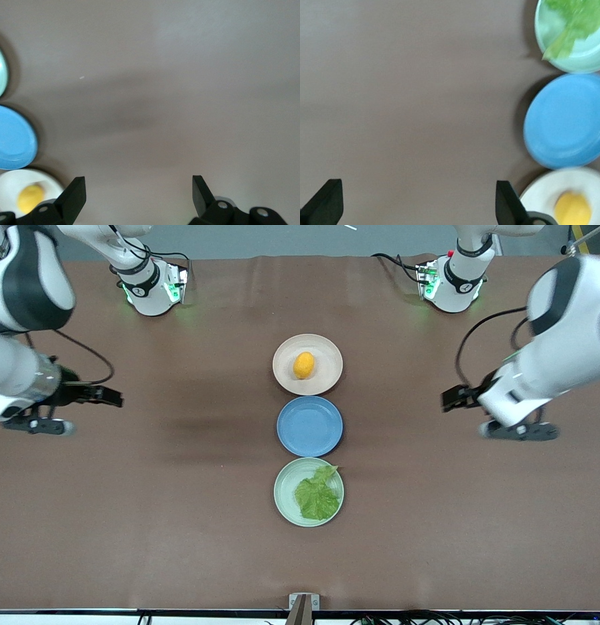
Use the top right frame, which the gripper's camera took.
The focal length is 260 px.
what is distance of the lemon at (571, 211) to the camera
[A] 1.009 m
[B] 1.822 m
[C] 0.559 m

[C]

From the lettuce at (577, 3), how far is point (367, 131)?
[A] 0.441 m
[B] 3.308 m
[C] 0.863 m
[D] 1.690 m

[A]

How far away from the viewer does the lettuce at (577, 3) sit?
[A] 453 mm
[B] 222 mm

[A]

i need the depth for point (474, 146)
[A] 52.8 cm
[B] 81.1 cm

[A]

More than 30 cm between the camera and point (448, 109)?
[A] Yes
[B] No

[A]

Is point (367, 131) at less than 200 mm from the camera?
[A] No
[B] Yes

[A]

